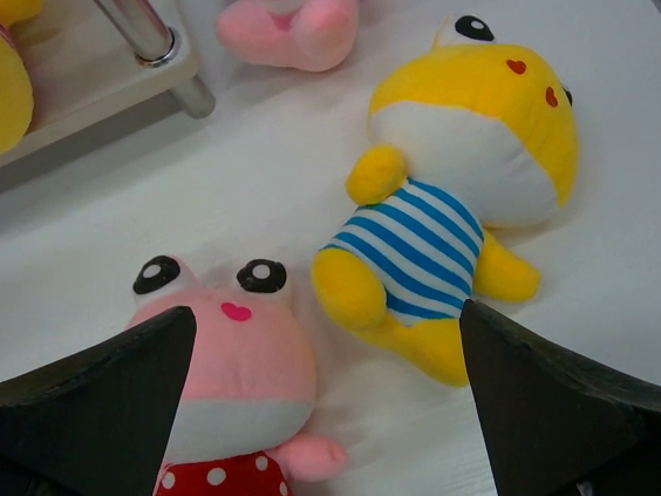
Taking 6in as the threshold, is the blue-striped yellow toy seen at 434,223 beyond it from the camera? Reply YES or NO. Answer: YES
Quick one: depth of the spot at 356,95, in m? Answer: 0.332m, roughly.
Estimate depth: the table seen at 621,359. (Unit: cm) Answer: 25.8cm.
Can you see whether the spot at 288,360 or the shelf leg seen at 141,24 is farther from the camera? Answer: It's the shelf leg seen at 141,24.
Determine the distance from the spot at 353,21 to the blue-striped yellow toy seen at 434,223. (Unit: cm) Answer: It's about 14.3cm.
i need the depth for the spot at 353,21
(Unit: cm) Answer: Somewhere near 28.3cm.
